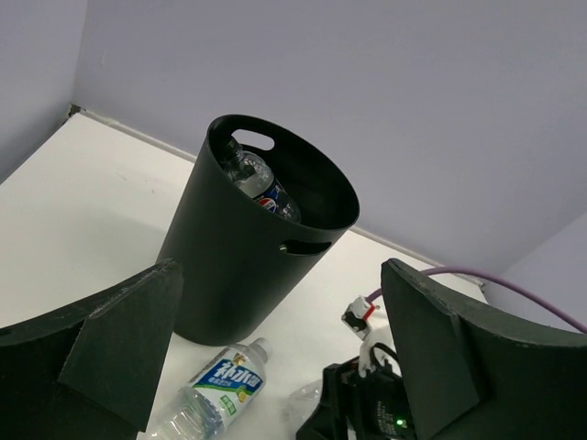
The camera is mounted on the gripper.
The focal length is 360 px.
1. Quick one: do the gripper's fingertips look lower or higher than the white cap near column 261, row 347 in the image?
The gripper's fingertips are higher in the image.
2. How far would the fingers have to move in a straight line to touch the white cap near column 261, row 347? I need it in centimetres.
Distance is 34 cm.
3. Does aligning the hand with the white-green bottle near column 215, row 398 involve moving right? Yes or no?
No
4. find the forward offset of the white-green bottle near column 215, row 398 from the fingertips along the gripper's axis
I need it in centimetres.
About 1 cm, forward only.
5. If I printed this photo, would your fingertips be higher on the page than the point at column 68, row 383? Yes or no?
Yes.
